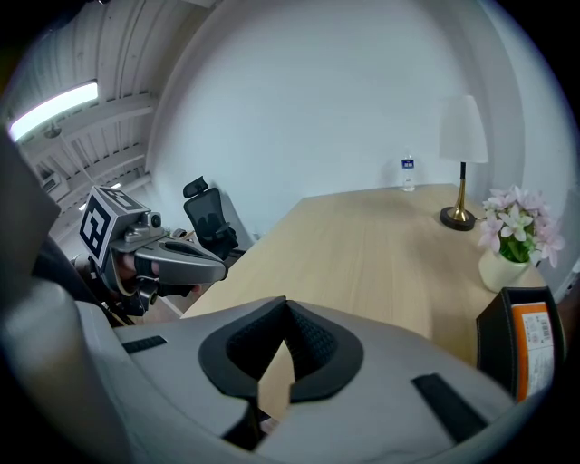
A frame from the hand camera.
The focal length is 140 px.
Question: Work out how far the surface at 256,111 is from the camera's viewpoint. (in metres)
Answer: Maybe 0.780 m.

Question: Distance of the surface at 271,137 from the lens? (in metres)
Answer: 0.849 m.

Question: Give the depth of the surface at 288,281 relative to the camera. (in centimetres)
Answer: I'd estimate 36.0 cm.

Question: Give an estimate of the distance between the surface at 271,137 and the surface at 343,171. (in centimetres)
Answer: Looks like 55.5 cm.

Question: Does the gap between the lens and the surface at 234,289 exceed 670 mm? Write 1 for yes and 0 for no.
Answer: 0

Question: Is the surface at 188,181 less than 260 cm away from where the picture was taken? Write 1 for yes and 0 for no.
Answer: 1

